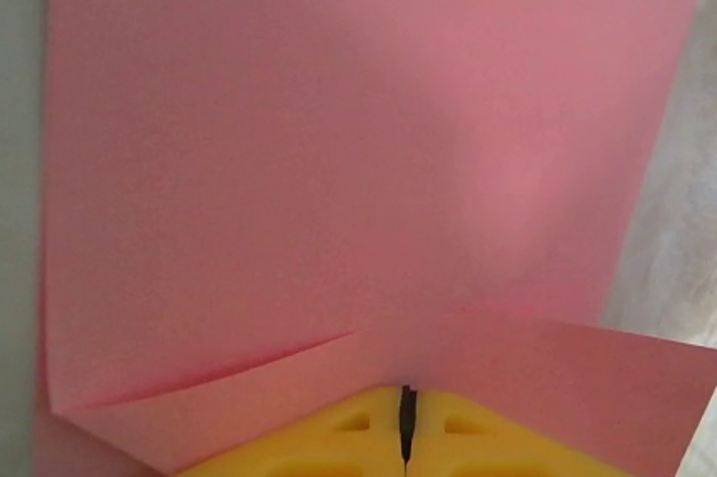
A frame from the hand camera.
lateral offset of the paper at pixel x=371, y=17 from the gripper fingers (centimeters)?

0.4 cm to the left

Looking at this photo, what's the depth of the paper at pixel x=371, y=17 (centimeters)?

7.1 cm

